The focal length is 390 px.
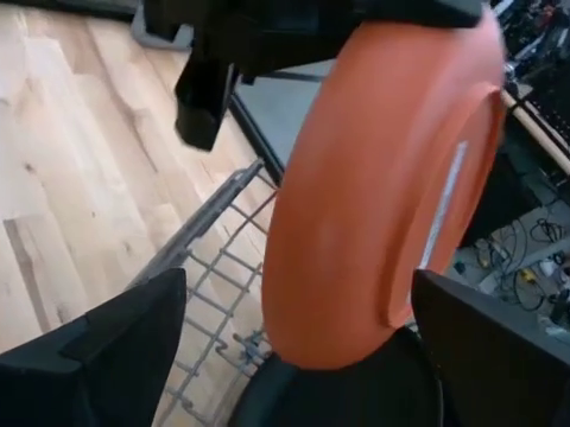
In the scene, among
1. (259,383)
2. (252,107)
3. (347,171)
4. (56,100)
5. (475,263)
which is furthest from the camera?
(475,263)

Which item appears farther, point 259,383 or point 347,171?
point 259,383

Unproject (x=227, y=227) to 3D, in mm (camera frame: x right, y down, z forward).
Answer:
(-75, 18, 497)

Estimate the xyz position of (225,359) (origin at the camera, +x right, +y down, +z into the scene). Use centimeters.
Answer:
(-6.3, 15.3, 39.8)

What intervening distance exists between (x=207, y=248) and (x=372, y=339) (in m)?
0.32

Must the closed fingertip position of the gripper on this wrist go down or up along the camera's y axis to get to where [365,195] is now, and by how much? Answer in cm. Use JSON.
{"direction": "up", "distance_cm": 2.5}

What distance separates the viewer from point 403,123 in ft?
0.41

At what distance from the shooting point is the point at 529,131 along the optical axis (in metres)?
1.97

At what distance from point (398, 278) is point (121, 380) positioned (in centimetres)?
11.2

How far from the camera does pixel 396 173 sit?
5.01 inches

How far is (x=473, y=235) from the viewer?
7.825 ft

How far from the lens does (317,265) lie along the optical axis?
0.440ft

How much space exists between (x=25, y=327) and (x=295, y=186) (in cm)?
30.9

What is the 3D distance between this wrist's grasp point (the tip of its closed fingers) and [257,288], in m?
0.37

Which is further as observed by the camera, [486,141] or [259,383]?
[259,383]

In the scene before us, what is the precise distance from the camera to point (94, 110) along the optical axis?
1.571 feet

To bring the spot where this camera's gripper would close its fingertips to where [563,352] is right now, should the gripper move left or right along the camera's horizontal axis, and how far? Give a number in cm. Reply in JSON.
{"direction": "right", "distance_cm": 4.1}

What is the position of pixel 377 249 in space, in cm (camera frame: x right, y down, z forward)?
(3.2, 1.3, 13.6)

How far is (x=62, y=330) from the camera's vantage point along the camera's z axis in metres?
0.07

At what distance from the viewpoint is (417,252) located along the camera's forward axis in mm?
162

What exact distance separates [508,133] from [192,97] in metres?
2.26

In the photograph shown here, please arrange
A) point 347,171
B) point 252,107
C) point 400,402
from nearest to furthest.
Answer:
1. point 347,171
2. point 400,402
3. point 252,107

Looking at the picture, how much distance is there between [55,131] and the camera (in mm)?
432

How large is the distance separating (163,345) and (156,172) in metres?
0.42

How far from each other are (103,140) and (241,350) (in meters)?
0.30

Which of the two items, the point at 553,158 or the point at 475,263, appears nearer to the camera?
the point at 553,158

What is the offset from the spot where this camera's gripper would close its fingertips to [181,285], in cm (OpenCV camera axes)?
(-3.1, -0.1, -1.1)
